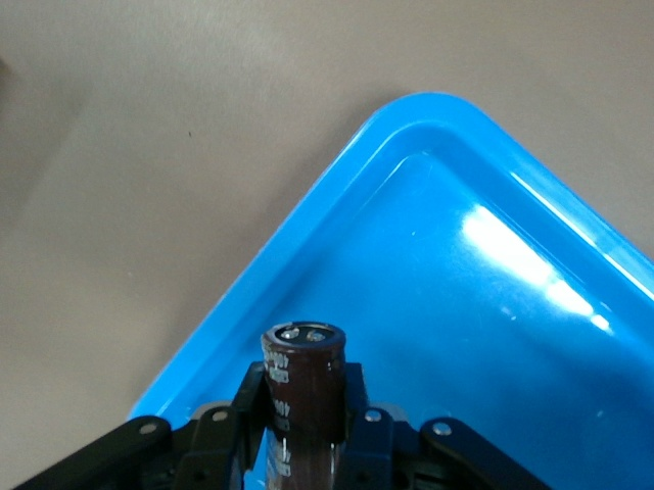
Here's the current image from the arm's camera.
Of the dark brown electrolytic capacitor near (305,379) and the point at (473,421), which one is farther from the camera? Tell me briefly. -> I think the point at (473,421).
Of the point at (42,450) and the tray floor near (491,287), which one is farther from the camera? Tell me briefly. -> I think the point at (42,450).
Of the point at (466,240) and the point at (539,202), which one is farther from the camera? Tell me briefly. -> I think the point at (466,240).
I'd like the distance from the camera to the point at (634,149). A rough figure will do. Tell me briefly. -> Its depth is about 19 cm.
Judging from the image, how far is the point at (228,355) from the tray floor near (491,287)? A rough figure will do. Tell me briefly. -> 14 cm
